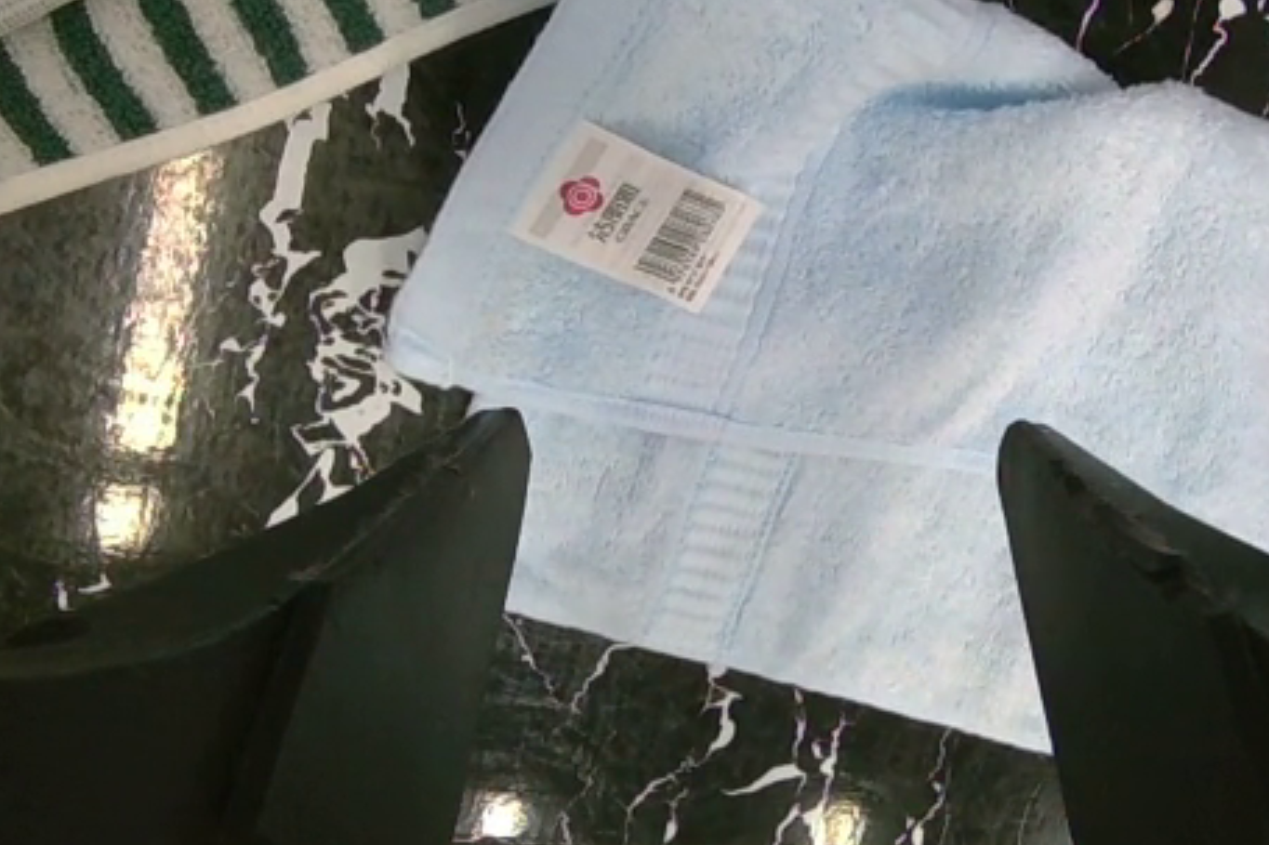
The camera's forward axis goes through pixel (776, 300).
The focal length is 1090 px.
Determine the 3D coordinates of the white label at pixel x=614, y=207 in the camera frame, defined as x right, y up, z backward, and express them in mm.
-34, 20, -230

